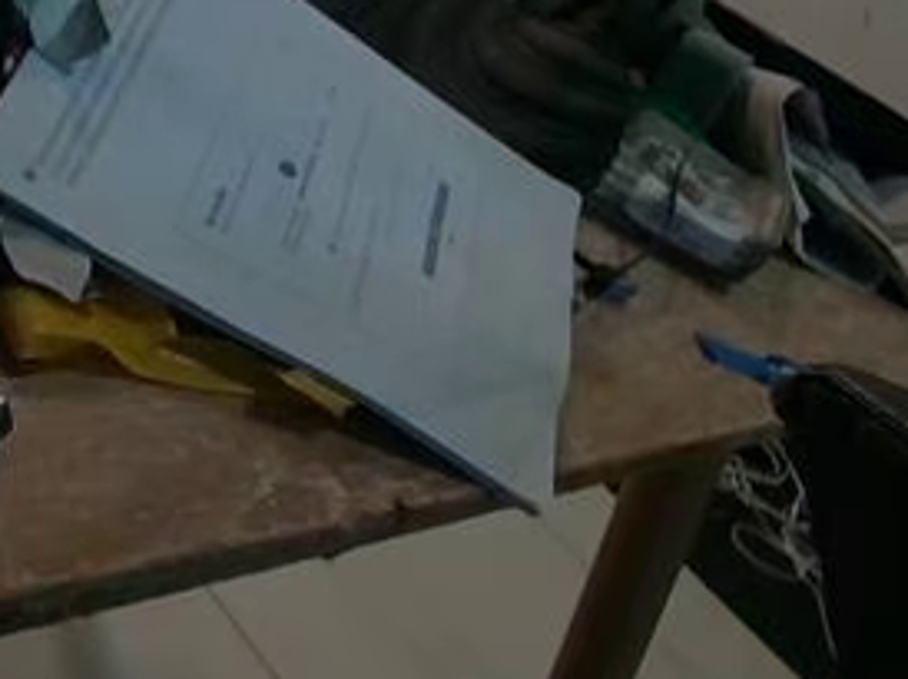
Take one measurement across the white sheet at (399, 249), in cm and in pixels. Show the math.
True span ≈ 15.0 cm
Endpoints: (86, 57), (569, 354)
Span in pixels = √((569 − 86)² + (354 − 57)²) = 567 px
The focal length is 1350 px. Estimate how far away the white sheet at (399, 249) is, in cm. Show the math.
Distance from the camera = focal length × true span ÷ span in pixels = 1350 × 15.0 ÷ 567 = 35.7 cm
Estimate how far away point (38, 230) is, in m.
0.286
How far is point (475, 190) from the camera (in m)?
0.382
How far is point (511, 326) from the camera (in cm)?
35.5
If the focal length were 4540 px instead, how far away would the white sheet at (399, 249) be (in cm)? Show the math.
Distance from the camera = focal length × true span ÷ span in pixels = 4540 × 15.0 ÷ 567 = 120.1 cm
